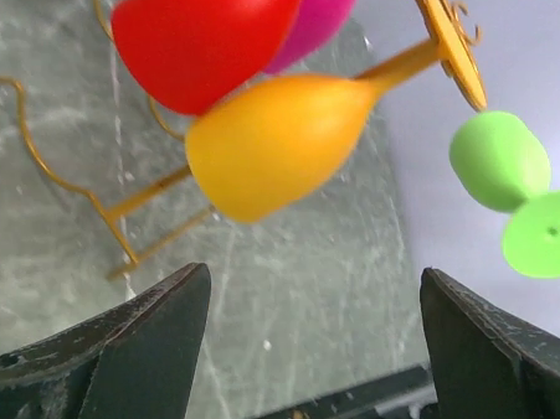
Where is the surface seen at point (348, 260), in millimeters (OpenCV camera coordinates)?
(105, 79, 740)

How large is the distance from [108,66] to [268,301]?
1.031 feet

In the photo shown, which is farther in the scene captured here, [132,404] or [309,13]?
[309,13]

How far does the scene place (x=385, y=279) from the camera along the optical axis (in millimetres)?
809

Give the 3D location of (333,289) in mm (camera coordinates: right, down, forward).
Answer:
(77, 115, 691)

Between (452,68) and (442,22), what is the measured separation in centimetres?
2.7

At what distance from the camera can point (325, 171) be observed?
11.64 inches

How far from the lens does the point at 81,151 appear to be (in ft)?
1.514

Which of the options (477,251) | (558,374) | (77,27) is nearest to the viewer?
(558,374)

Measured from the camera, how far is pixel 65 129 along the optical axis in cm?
45.6

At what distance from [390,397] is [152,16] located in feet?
2.116

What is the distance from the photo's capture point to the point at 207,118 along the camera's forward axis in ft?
0.980

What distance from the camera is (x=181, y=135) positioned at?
0.556 m

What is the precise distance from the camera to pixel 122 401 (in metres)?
0.092

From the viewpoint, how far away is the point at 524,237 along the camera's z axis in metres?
0.335

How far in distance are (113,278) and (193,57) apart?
0.248 metres

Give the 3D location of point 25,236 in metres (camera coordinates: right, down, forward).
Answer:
(-0.203, 0.021, 0.403)

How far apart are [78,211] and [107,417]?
0.386m

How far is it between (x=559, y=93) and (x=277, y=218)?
21.90 inches

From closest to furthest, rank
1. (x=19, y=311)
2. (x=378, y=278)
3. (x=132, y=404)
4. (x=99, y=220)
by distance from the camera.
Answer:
(x=132, y=404) → (x=19, y=311) → (x=99, y=220) → (x=378, y=278)

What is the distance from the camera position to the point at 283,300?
1.992 feet

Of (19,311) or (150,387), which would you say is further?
(19,311)

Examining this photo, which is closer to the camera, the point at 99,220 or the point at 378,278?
the point at 99,220
